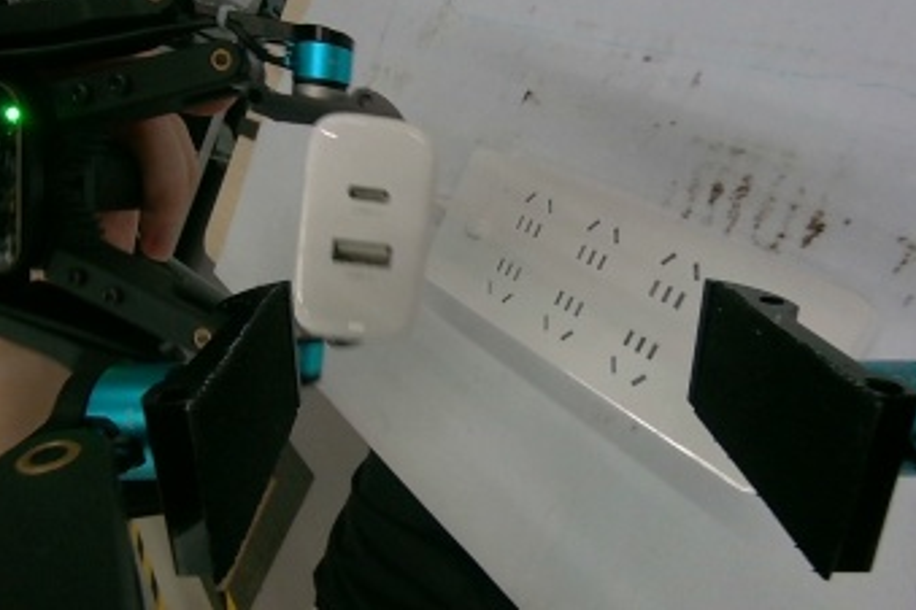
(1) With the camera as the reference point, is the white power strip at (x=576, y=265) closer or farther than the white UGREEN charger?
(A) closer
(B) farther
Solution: B
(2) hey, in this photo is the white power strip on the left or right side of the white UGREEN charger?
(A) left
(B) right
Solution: B
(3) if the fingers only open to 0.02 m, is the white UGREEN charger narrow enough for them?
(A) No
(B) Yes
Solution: A
